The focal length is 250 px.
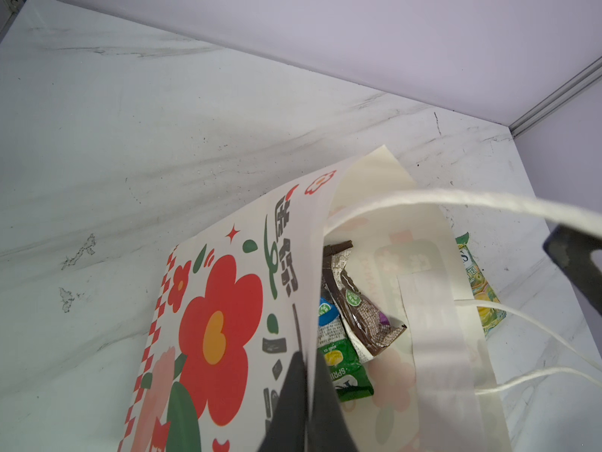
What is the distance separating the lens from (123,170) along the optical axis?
37.8 centimetres

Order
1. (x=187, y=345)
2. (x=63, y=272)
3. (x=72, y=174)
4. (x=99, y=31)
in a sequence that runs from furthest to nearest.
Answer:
1. (x=99, y=31)
2. (x=72, y=174)
3. (x=63, y=272)
4. (x=187, y=345)

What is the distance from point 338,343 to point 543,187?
2.590 feet

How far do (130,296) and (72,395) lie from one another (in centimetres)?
10.2

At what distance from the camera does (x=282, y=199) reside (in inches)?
5.30

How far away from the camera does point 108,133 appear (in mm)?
390

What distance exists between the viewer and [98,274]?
0.324m

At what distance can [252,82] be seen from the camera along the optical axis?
50.5 cm

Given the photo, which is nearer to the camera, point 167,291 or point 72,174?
point 167,291

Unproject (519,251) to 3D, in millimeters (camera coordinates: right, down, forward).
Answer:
(487, 54, 551)

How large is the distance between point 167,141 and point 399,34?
502mm

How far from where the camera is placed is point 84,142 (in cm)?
37.6

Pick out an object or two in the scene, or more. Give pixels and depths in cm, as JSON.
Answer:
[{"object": "dark brown bar", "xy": [361, 309], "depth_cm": 24.0}, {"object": "green pouch", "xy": [339, 364], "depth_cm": 23.3}]

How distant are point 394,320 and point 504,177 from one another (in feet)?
2.021

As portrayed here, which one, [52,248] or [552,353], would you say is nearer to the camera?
[52,248]

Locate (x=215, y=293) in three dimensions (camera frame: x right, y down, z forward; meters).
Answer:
(-0.053, 0.039, 0.160)

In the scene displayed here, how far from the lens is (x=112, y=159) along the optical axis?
37.8cm

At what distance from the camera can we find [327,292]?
24.3 cm
